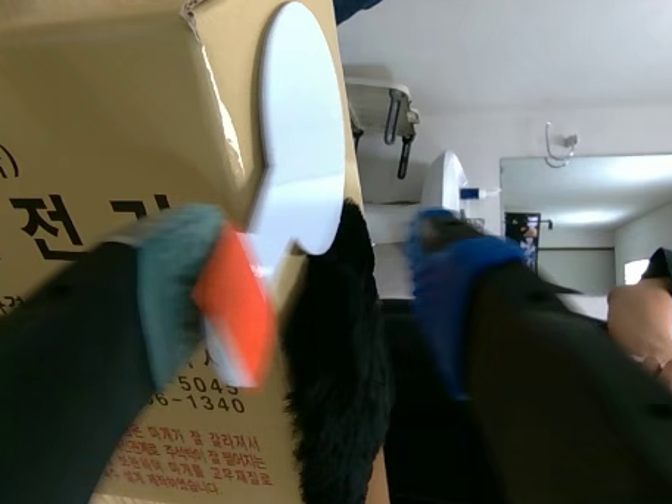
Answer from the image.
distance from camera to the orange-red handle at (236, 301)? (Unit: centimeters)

That's 9.1 cm.

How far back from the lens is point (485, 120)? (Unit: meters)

I'd say 2.351 m.

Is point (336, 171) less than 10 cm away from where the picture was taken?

No.

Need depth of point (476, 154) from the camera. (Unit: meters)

That's 2.382 m.

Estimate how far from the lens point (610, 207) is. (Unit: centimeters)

Depth: 281.3 cm.

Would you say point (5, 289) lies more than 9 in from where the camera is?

No.

